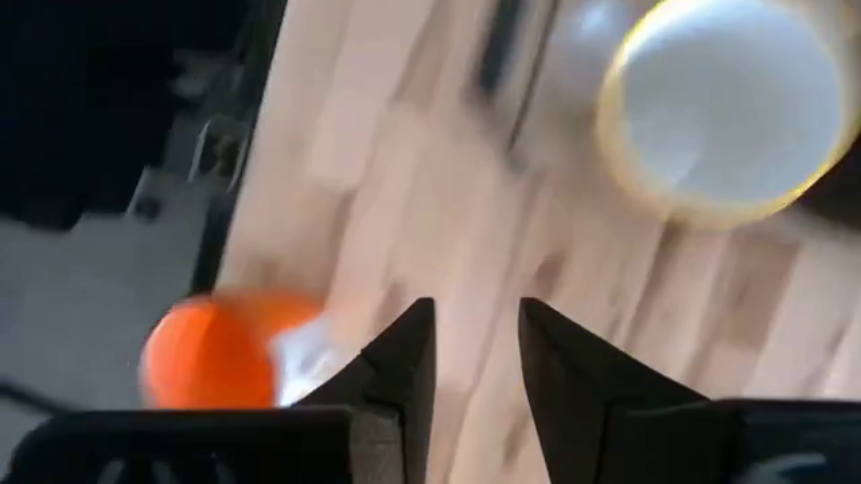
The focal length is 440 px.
Sweeping the orange mug at [222, 351] away from the swirl mug at [727, 113] means moving it which way in the image, left or right? -> Left.
Suppose someone rolled the orange mug at [222, 351] directly at the swirl mug at [727, 113]. Would it head toward the left or right of the photo? -> Right.
Which of the orange mug at [222, 351] or the swirl mug at [727, 113] would a ball rolled straight from the camera at constant speed take longer to hit, if aimed at each in turn? -> The orange mug.
If fog creeps into the image from the top edge, which of the swirl mug at [727, 113] or the orange mug at [222, 351] is swallowed first? -> The swirl mug.
In top-left-origin pixel coordinates, is the y of the swirl mug at [727, 113] minus the y of the orange mug at [222, 351] positive or negative? -> Negative.
